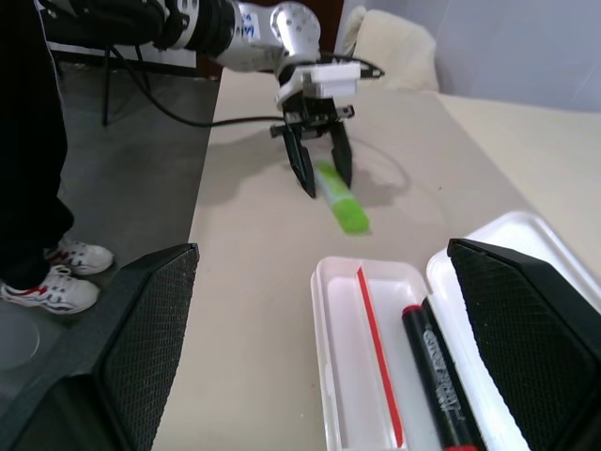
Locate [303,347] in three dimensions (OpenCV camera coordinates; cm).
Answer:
(0.6, 8.4, 25.2)

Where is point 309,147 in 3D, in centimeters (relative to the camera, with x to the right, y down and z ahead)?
(1.8, -9.2, 43.7)

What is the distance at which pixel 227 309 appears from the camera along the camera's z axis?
0.265m

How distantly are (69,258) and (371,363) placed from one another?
3.888 ft

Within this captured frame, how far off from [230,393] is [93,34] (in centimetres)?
28.9

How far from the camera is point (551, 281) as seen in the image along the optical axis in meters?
0.070

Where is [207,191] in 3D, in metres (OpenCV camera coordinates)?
(-0.087, -0.034, 0.364)

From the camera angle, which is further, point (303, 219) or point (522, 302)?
point (303, 219)

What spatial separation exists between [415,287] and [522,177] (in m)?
0.286

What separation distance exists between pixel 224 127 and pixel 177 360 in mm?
407

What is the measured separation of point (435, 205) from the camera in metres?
0.397

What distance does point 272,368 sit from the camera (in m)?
0.237

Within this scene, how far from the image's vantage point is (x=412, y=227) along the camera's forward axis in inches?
14.25

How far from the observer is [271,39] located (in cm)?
36.3

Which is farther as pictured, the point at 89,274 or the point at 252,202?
the point at 89,274

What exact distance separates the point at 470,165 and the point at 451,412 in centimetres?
34.7

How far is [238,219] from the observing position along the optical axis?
0.339 metres

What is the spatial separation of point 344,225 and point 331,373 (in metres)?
0.149

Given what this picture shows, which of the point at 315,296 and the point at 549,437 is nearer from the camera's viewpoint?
the point at 549,437

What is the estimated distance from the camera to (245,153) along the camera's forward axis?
16.56 inches

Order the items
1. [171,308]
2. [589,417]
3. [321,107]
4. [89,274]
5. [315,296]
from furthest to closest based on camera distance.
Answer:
[89,274]
[321,107]
[315,296]
[171,308]
[589,417]

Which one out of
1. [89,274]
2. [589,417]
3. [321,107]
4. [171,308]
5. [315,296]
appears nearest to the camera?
[589,417]

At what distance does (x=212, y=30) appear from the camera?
338mm
